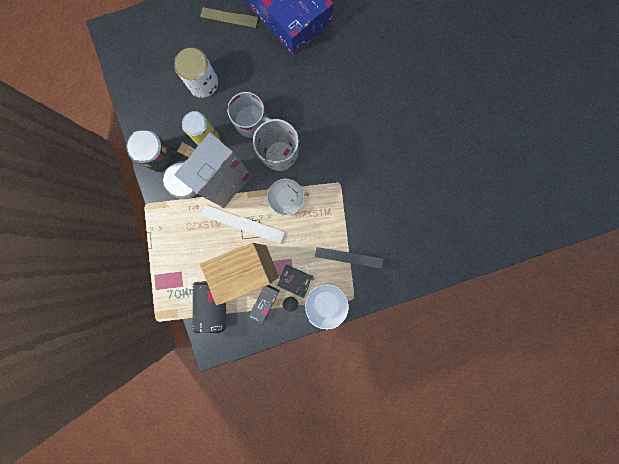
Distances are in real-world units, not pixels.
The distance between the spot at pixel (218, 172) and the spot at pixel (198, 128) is 165 millimetres.
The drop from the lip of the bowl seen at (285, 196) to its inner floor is 31 millimetres.
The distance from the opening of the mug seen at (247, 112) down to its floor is 86 millimetres.
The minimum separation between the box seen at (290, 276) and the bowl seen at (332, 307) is 12 millimetres.
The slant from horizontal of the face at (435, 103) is 0°.
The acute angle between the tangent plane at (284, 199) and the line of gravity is 90°.
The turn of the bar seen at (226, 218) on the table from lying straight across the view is 19°.
